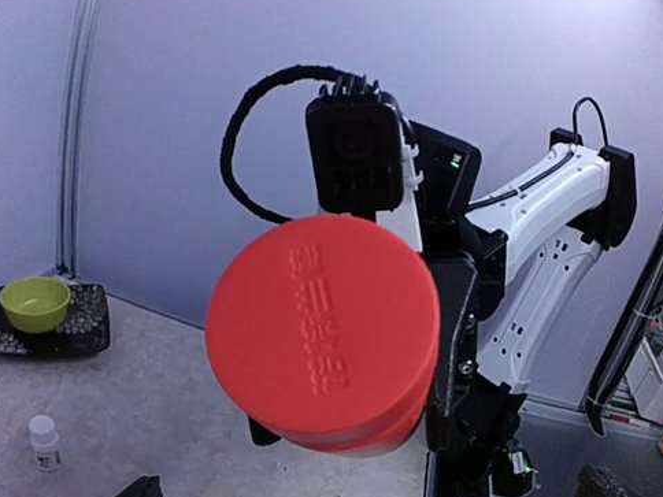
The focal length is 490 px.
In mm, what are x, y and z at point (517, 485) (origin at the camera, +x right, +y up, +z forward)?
(240, -310, 548)

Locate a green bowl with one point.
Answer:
(34, 303)

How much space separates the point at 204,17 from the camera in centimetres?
68.5

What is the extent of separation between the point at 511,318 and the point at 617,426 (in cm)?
42.1

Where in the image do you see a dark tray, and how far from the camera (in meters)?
(84,336), 0.647 meters

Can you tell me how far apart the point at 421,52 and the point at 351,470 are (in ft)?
1.84

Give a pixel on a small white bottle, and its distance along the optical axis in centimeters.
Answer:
[44,440], 41.4 centimeters

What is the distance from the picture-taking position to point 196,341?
72.7 centimetres

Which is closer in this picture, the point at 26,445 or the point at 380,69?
the point at 26,445

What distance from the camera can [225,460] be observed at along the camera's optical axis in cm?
51.7

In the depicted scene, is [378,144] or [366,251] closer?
[366,251]

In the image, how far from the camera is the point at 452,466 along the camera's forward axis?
552 millimetres

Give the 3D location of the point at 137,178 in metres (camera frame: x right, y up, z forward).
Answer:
(-0.339, 0.123, 0.797)

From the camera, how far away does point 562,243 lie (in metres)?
0.47

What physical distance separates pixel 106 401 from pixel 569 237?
58.5 cm

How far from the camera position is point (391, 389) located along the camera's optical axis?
90mm

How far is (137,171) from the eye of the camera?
79.3 centimetres

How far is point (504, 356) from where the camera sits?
492 millimetres

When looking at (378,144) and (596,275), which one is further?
(596,275)
